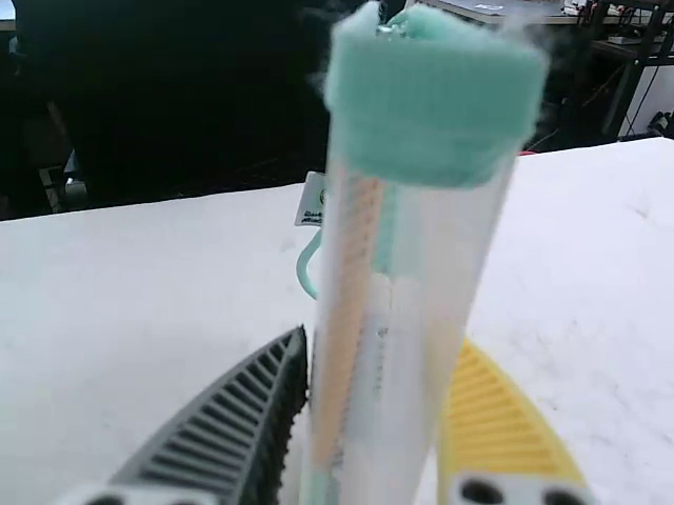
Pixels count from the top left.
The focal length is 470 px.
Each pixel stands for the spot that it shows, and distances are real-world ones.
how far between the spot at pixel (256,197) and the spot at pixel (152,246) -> 11.4 centimetres
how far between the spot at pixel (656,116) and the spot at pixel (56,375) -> 256.6 centimetres
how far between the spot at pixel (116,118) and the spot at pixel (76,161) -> 13.5 centimetres
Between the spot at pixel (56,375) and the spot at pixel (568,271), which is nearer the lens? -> the spot at pixel (56,375)
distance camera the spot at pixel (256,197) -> 46.4 centimetres
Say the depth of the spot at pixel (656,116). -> 215.7 centimetres
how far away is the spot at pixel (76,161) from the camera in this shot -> 69.3 centimetres
